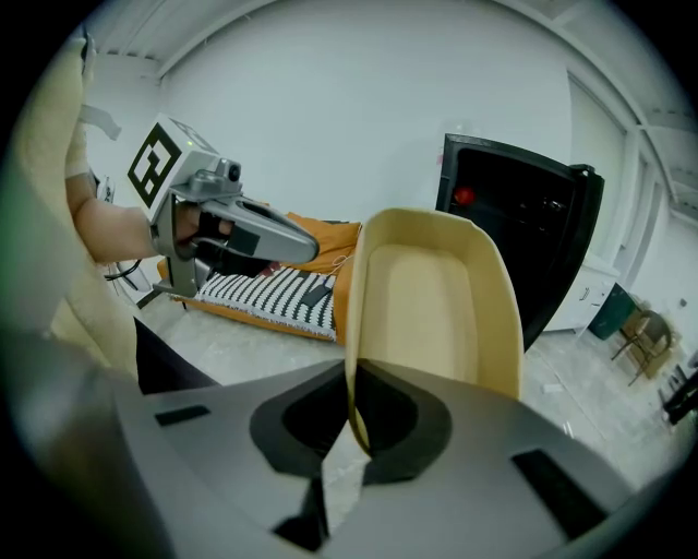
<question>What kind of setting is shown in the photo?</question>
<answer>An indoor room with white walls</answer>
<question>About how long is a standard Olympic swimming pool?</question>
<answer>An Olympic swimming pool is 50 metres long.</answer>
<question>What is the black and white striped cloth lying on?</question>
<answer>An orange sofa</answer>
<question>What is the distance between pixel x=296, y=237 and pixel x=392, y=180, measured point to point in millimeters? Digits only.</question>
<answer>1028</answer>
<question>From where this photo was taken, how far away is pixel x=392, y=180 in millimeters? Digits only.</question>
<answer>929</answer>
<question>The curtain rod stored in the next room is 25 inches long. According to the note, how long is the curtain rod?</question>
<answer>25 inches</answer>
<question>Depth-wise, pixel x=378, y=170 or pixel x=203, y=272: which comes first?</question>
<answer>pixel x=203, y=272</answer>
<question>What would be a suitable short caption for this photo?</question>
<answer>Gripper holding a plastic bin</answer>
